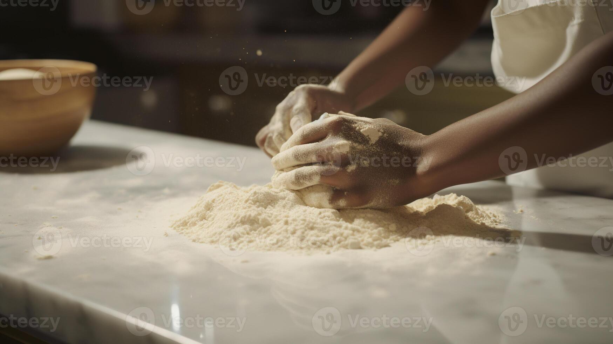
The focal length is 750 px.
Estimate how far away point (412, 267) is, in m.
0.627
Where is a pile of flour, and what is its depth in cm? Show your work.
Location: (322, 225)
Edges: (177, 220), (501, 223)
Size in pixels = sqrt((501 - 177)^2 + (223 - 220)^2) = 324 px
Real size: about 30.0 cm
Distance from the camera = focal length * real size / size in pixels = 750 * 30.0 / 324 = 69.4 cm
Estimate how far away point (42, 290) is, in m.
0.594
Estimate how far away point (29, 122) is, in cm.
93.7
